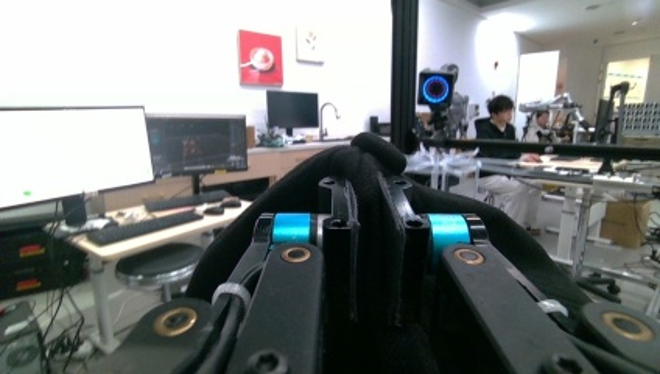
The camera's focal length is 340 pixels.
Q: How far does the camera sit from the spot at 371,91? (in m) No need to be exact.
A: 4.21 m
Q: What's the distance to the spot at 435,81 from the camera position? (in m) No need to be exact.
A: 1.21 m
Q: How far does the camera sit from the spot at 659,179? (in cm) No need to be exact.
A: 148 cm
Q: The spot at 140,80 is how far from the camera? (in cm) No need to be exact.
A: 266 cm
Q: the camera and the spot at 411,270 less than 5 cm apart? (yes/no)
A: No
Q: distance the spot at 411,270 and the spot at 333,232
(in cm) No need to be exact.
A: 2 cm
